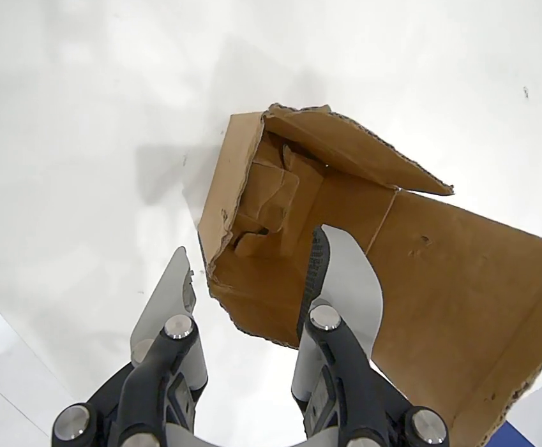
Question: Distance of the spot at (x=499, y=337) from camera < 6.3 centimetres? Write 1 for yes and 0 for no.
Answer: 0

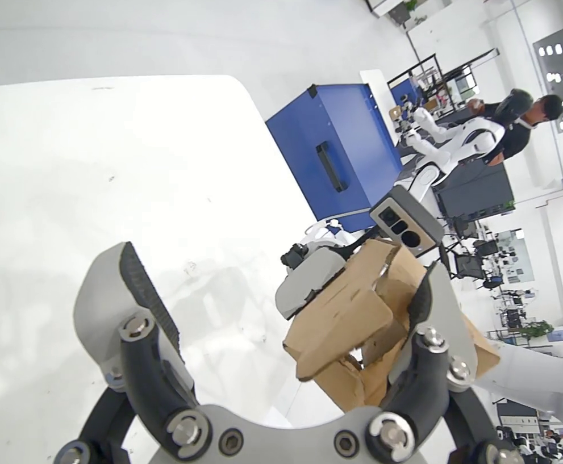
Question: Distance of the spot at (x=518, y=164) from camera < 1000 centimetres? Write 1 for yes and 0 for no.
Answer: 1

